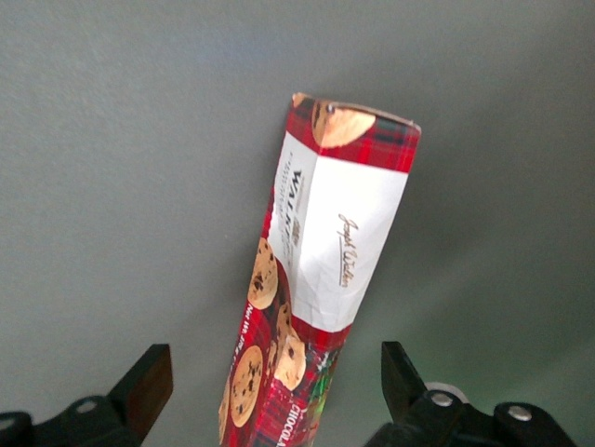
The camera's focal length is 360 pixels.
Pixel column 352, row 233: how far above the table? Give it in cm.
9.0cm
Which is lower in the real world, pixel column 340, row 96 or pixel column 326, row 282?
pixel column 340, row 96
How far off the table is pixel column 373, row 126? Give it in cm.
8.7cm
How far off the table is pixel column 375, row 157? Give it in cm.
8.7cm
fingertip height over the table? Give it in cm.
8.5cm
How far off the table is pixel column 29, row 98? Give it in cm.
0.0cm
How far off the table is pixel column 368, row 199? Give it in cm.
8.8cm
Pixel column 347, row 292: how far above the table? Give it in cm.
9.3cm
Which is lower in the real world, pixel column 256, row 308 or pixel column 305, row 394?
pixel column 256, row 308
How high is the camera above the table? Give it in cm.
22.0cm
